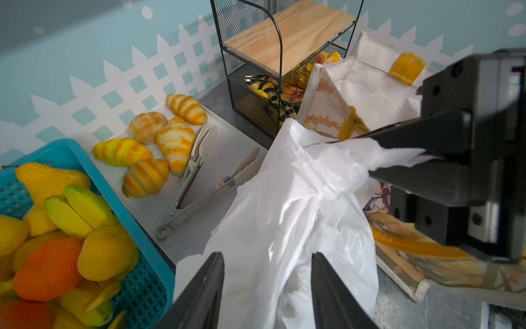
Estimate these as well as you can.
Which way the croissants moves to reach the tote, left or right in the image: right.
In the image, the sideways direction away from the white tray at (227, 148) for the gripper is right.
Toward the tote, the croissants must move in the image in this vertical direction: up.
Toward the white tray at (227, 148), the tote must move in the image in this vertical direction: down.
